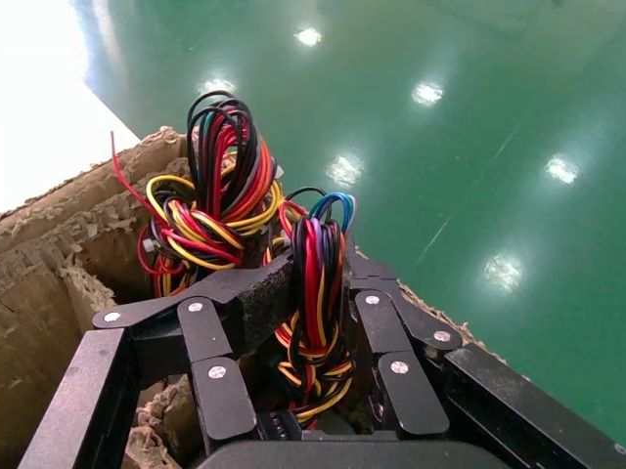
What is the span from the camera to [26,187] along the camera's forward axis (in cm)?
49.8

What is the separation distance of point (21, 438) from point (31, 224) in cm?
14.9

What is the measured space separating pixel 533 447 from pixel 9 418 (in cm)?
25.8

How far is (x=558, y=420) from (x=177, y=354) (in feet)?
0.283

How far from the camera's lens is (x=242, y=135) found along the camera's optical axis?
173mm

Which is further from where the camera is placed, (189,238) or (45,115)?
(45,115)

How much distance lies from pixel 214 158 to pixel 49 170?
453mm

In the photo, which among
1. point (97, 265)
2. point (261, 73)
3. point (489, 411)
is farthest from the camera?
point (261, 73)

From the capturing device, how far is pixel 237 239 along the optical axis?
174 millimetres

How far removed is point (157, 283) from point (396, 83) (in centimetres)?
170.5

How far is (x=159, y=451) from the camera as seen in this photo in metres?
0.146

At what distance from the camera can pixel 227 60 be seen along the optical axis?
1.759 metres

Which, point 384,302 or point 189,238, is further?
point 189,238

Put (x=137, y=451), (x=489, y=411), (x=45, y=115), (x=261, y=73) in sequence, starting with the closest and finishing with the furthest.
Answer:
(x=489, y=411) < (x=137, y=451) < (x=45, y=115) < (x=261, y=73)

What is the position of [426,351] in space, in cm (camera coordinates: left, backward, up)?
(-2.6, -9.9, -2.7)

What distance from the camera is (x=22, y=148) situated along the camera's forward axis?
53.6 cm

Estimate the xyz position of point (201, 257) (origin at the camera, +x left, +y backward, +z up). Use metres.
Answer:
(0.045, -0.170, -0.009)

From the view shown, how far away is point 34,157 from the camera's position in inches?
20.77

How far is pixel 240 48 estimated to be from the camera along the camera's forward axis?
181.7 cm

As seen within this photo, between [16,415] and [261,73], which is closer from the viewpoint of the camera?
[16,415]

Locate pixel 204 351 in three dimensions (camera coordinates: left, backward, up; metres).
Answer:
(0.024, -0.094, -0.026)

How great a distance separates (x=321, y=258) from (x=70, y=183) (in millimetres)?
123

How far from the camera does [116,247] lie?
0.687ft
